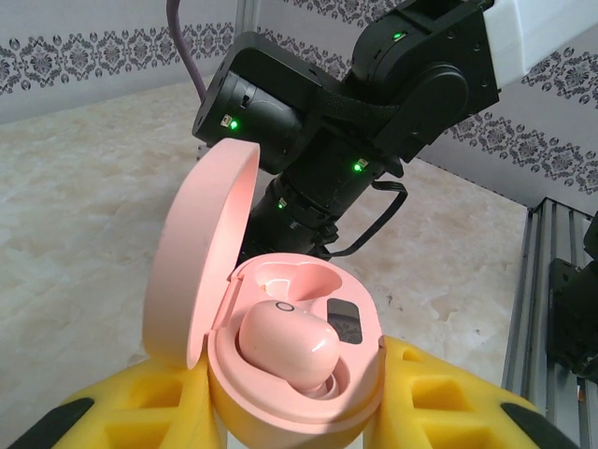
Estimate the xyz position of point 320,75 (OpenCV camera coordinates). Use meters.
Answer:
(0.017, -0.095, 0.229)

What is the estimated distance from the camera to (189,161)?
1.782 feet

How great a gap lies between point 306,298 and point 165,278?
0.053 metres

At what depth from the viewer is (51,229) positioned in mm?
389

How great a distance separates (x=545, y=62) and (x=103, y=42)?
2.398 ft

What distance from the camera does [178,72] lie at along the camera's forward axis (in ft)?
2.517

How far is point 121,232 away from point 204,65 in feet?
1.815

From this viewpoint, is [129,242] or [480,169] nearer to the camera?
[129,242]

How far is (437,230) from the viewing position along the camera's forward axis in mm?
533

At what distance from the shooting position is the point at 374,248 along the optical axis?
473 millimetres

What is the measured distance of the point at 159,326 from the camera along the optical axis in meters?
0.065

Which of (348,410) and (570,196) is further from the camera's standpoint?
(570,196)

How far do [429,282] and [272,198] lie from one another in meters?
0.266

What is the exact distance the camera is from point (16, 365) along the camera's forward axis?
278mm

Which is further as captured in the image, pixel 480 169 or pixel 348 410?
pixel 480 169

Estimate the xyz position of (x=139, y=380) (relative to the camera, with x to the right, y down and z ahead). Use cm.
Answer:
(-2.8, 2.8, 6.6)

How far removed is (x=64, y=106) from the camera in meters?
0.596
